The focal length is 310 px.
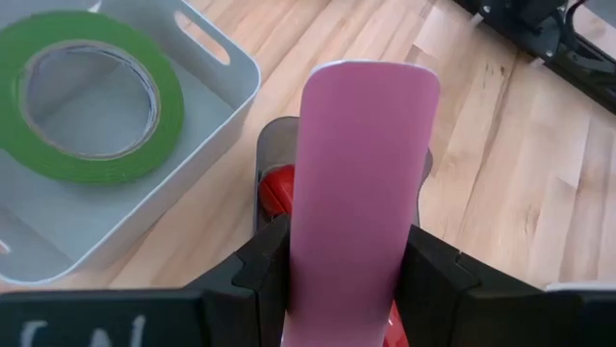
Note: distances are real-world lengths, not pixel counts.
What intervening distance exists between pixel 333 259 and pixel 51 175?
0.221 meters

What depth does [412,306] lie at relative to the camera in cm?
8.1

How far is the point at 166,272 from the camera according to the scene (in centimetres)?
24.5

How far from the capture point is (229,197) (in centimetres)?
27.5

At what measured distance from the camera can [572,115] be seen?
0.433m

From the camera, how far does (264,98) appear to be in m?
0.313

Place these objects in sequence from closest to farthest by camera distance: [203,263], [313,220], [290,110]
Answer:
[313,220], [203,263], [290,110]

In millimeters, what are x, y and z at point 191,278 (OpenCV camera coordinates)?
(-96, 81, 249)

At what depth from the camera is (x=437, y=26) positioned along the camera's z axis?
41.3cm

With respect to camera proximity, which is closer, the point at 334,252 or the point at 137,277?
the point at 334,252

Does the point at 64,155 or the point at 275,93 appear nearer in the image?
the point at 64,155

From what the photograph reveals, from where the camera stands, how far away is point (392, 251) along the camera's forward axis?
0.078m

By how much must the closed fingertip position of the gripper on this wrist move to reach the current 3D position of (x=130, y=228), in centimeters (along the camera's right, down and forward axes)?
(-12.3, 1.3, 8.4)

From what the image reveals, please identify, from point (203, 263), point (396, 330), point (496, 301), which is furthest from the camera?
point (203, 263)

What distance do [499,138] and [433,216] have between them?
5.85 inches

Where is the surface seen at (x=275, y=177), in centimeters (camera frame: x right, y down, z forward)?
(-2.5, 0.1, 22.9)

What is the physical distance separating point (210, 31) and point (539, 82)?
0.447 m

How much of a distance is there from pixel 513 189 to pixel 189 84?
37.5 cm

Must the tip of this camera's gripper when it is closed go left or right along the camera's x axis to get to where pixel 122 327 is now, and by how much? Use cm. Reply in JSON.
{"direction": "left", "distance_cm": 3.1}

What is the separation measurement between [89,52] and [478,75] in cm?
42.5

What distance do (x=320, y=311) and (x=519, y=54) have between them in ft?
1.672

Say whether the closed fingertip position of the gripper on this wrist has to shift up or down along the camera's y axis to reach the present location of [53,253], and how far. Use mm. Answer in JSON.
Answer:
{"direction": "down", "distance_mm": 36}

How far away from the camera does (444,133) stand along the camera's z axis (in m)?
0.362

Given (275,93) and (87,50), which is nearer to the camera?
(87,50)

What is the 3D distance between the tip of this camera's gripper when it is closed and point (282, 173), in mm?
128

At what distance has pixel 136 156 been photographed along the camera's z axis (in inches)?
8.95

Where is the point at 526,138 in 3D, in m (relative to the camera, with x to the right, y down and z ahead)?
(0.278, -0.050, 0.396)
